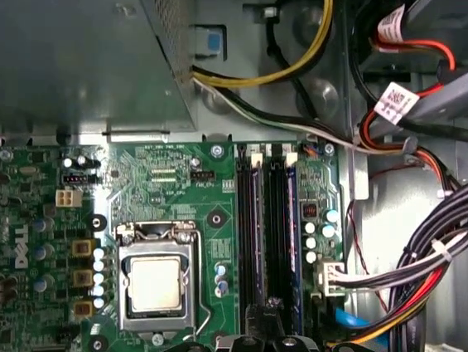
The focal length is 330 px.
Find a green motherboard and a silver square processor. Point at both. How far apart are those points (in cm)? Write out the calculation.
Green motherboard: at (79, 222), depth: about 20.5 cm
Silver square processor: at (156, 276), depth: about 20.0 cm
Offset across the image: about 5.9 cm
Depth offset = 20.5 - 20.0 = 0.5 cm
Total distance = sqrt(offset across the image^2 + depth offset^2) = sqrt(5.9^2 + 0.5^2) = 5.9 cm
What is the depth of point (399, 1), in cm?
15.8
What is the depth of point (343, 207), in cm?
22.0
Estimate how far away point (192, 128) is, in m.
0.211
